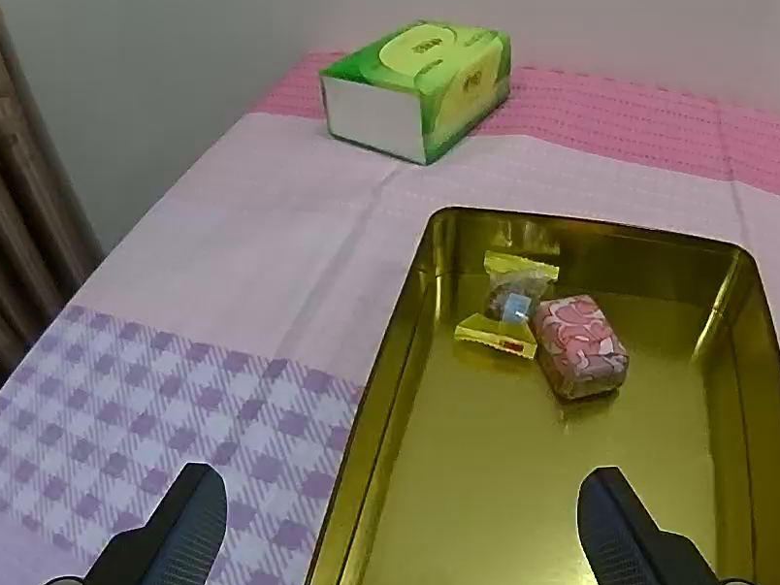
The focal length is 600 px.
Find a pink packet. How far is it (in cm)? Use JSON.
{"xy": [581, 345], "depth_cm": 26.8}
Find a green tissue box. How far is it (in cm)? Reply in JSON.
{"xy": [416, 91], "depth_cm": 38.4}
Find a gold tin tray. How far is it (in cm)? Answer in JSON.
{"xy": [765, 397], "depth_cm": 23.0}
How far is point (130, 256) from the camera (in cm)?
37.5
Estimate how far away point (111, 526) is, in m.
0.243
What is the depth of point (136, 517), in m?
0.247
